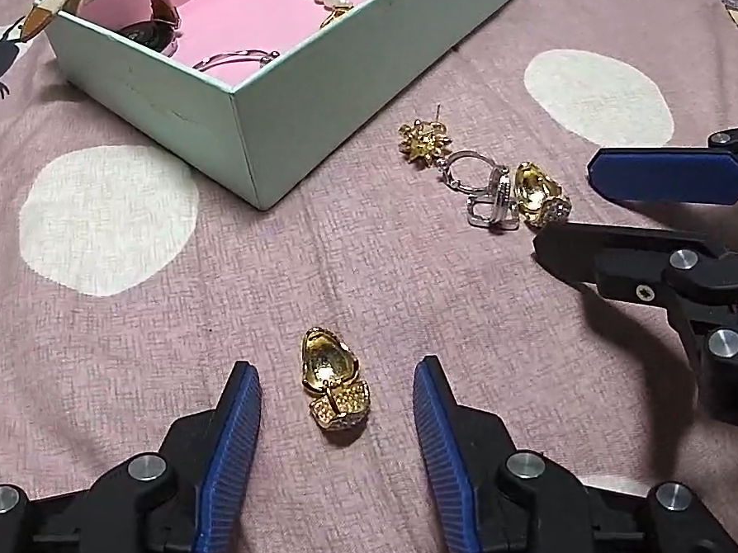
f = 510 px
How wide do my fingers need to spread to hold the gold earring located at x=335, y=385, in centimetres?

1.5 centimetres

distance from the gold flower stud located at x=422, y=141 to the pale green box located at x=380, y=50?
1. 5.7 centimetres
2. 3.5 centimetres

2

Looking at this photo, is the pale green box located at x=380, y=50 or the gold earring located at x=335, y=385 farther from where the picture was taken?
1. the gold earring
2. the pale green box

2

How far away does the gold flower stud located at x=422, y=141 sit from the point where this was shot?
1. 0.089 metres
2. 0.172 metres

2

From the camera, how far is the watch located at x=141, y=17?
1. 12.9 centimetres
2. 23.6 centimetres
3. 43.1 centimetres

2

